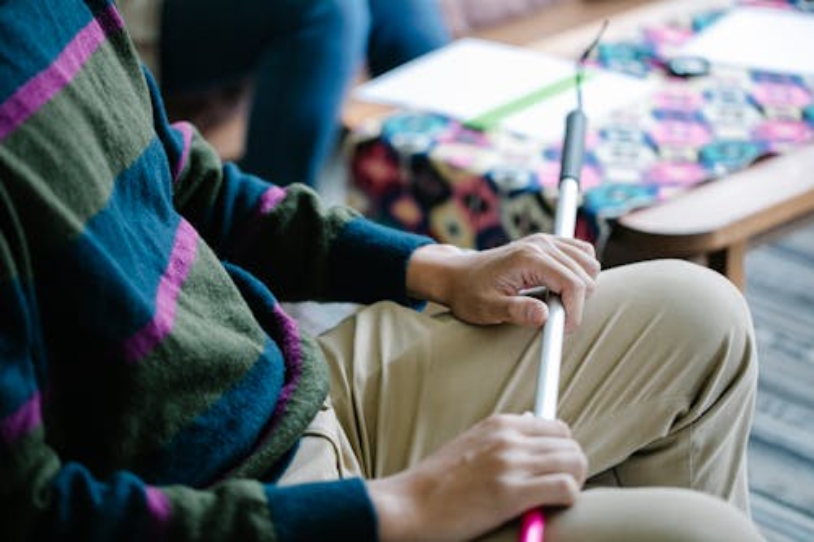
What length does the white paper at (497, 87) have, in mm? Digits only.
380
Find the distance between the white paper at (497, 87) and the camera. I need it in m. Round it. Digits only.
2.34
